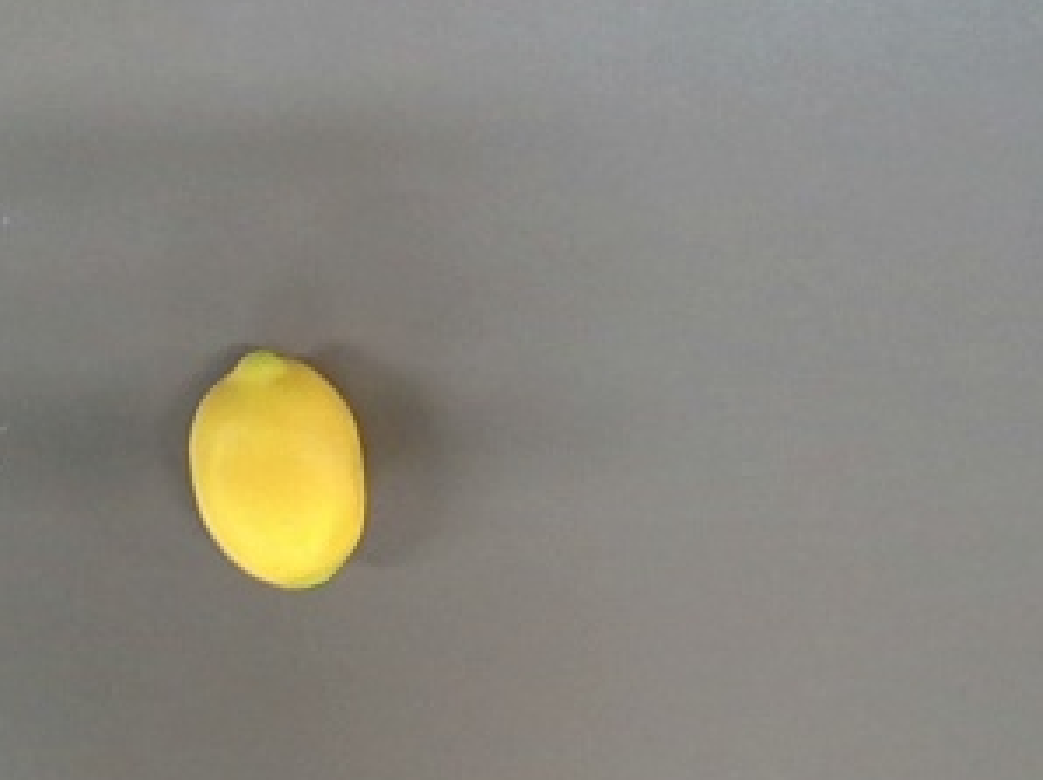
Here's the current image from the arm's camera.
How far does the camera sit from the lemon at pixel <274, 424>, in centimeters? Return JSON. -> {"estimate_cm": 48.1}
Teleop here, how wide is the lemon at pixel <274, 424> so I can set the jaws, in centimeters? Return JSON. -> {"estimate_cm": 6.3}
